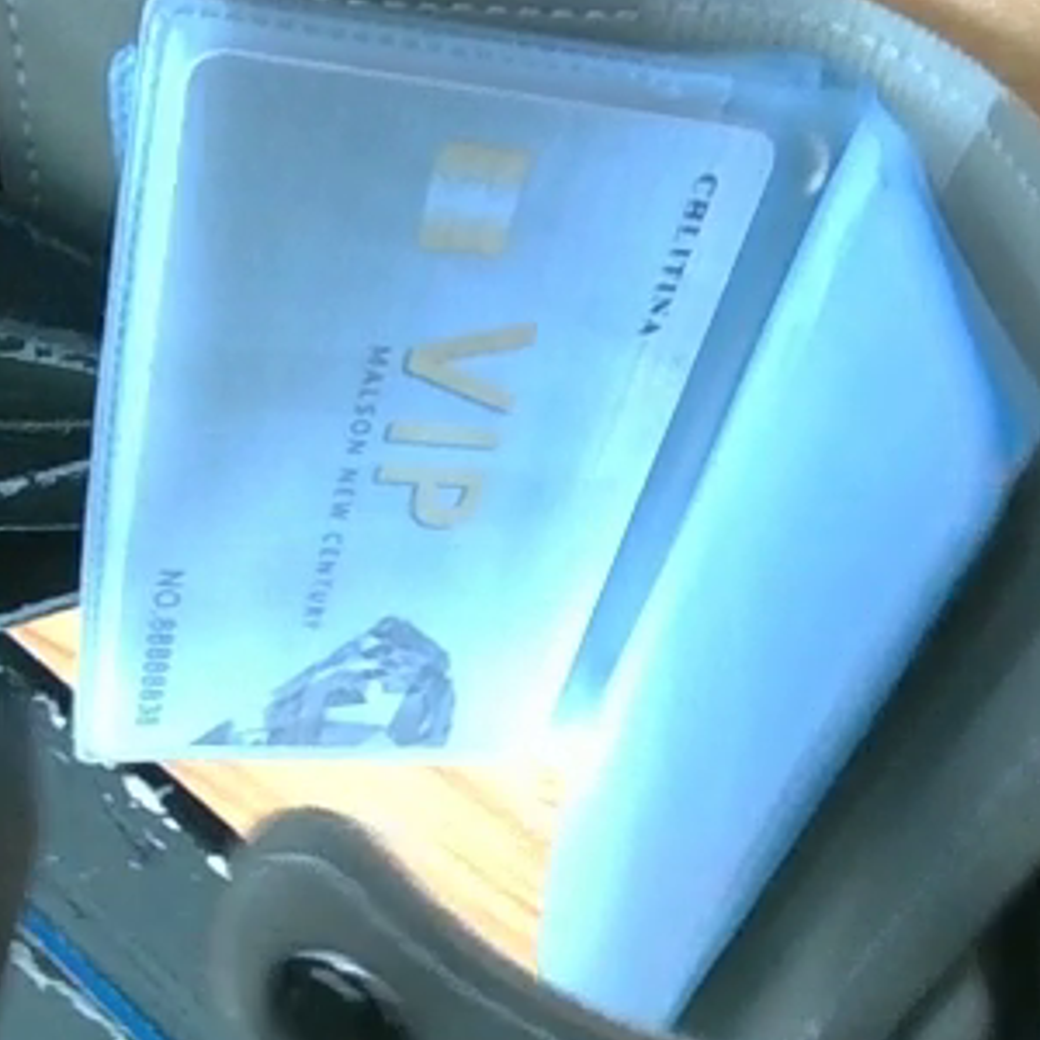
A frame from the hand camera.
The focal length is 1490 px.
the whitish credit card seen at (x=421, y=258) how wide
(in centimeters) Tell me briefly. I'd put it at 5.1 centimeters.
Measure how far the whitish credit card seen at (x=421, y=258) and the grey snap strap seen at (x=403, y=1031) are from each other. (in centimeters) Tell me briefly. That's roughly 6.8 centimeters.
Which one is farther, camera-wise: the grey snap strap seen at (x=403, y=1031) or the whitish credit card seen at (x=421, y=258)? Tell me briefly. The whitish credit card, it's more distant.
